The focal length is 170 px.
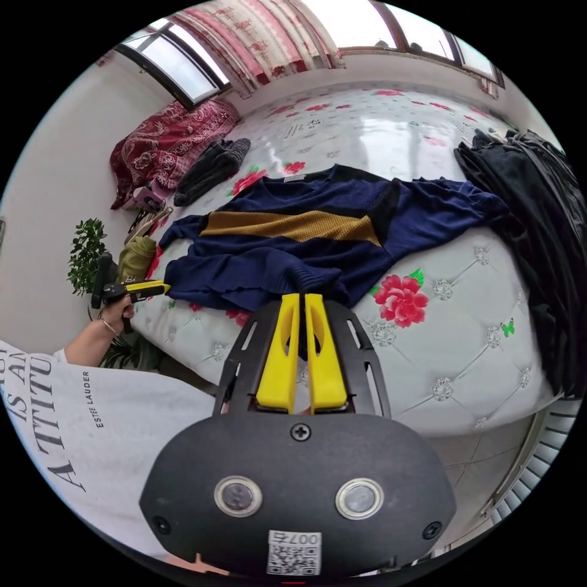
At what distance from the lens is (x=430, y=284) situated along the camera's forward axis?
0.259 meters

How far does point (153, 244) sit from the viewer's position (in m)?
0.719

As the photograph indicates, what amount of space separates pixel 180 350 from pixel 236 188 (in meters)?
0.662

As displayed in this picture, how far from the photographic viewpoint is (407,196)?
0.992 feet

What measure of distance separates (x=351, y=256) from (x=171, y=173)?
1.617 meters

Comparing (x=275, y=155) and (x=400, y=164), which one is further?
(x=275, y=155)

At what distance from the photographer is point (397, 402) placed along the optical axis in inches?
8.79

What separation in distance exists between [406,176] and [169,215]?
1.295 metres

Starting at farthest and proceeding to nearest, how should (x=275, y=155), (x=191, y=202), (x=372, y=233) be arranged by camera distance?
(x=191, y=202), (x=275, y=155), (x=372, y=233)

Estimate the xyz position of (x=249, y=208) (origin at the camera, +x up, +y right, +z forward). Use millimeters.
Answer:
(284, -142, 483)

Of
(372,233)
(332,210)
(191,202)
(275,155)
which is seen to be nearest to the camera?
(372,233)

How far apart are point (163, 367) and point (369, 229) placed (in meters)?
1.924

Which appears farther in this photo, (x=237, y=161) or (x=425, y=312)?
(x=237, y=161)

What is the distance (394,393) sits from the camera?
22.9cm

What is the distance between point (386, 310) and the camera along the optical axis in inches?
10.94

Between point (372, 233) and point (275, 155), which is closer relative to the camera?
point (372, 233)

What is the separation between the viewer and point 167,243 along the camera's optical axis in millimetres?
703

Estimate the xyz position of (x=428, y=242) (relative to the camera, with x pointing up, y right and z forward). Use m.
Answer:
(0.114, 0.265, 0.269)

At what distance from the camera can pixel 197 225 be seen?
0.580 m

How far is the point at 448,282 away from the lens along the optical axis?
0.245 meters

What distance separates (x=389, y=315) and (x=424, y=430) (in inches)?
8.78

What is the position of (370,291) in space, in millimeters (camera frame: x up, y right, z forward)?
(16, 140, 299)

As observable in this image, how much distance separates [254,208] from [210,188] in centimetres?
51.3
